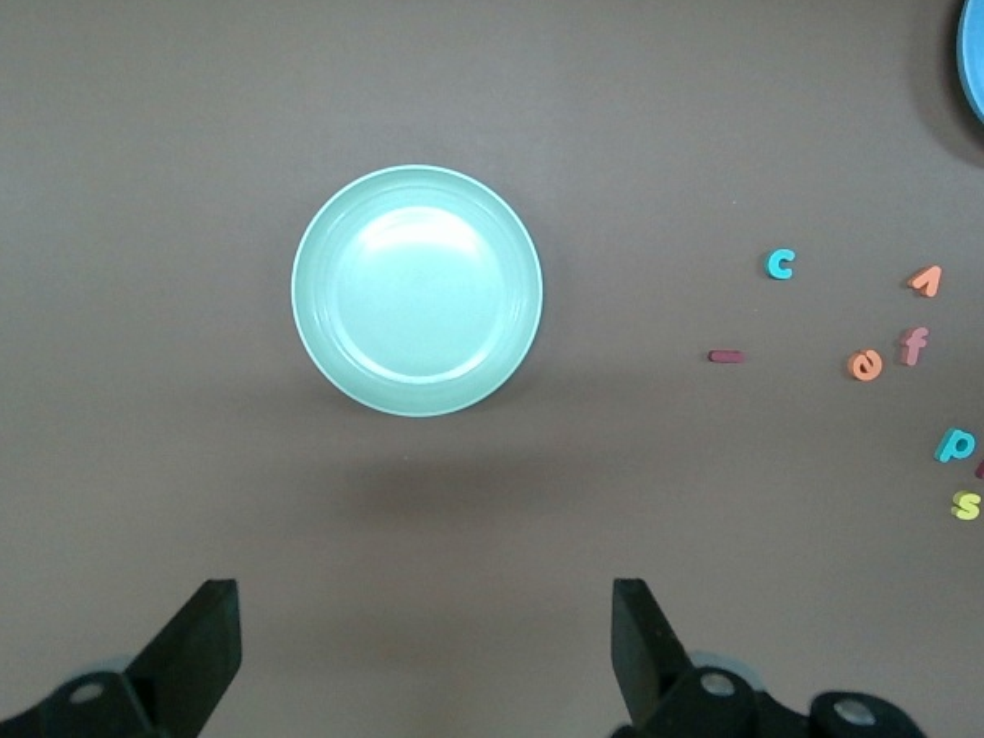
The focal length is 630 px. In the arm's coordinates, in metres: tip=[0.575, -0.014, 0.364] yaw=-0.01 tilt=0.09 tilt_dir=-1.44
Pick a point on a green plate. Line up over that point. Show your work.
Green plate: pixel (417, 277)
Going straight down, the gripper lands at: (449, 353)
Offset right in the image ≈ -0.025 m
Offset up in the image ≈ 0.063 m
Image right, in the arm's axes = (cos(yaw), sin(yaw)) = (cos(-0.01), sin(-0.01)) = (1.000, -0.010)
Image up, in the arm's axes = (-sin(yaw), cos(yaw)) = (0.010, 1.000)
Move = offset right × image right + offset up × image up = -0.025 × (1.000, -0.010) + 0.063 × (0.010, 1.000) = (-0.024, 0.063) m
Goal = tip + move = (0.575, -0.014) + (-0.024, 0.063) = (0.551, 0.049) m
Distance to move = √((-0.024)² + 0.063²) = 0.067 m
Lined up already (within 0.02 m)? 0.067 ≥ 0.02, so no
